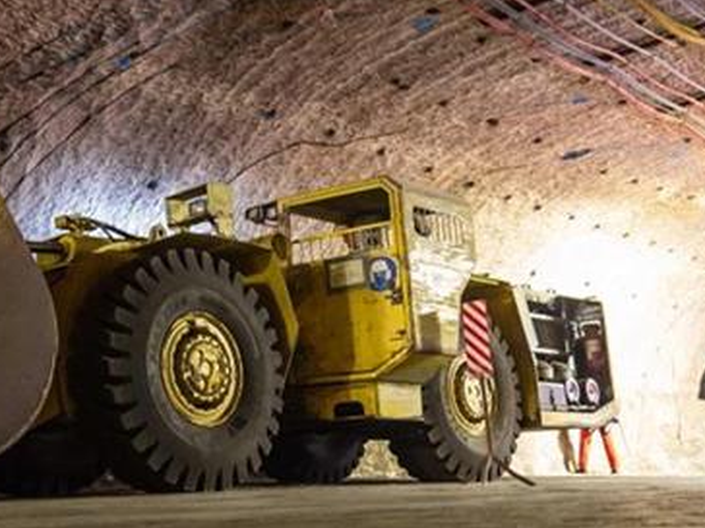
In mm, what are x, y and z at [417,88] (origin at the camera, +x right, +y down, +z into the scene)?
(423, -1150, 7561)

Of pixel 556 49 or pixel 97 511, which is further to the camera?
pixel 556 49

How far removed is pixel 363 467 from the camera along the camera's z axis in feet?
32.7

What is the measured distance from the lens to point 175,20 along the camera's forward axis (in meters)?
6.24

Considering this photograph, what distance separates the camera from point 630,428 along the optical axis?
1235cm

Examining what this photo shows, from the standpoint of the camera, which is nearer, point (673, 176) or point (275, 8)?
point (275, 8)

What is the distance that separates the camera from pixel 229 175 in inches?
315

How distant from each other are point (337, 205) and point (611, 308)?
5.43 m

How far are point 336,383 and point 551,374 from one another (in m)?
3.30

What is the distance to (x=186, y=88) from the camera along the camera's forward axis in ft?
22.9

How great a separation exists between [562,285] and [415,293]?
15.8ft

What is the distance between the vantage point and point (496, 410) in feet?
26.2

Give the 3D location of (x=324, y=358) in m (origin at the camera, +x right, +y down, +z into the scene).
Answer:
(-0.15, 0.53, 6.65)

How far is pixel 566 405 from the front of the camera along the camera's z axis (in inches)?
365

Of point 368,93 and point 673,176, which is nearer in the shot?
point 368,93

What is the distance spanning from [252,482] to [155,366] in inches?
93.3

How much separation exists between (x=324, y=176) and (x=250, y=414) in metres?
3.22

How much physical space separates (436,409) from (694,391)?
716 centimetres

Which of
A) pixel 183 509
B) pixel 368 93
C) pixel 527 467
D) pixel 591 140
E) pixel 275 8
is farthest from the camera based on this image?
pixel 527 467

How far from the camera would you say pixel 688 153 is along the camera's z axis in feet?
30.7

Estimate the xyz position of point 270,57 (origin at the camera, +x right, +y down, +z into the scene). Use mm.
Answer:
(-483, -1220, 6864)

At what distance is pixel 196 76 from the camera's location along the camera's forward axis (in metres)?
6.89

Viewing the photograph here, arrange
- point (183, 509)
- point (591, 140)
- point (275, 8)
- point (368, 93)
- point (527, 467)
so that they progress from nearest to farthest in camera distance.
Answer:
point (183, 509) → point (275, 8) → point (368, 93) → point (591, 140) → point (527, 467)
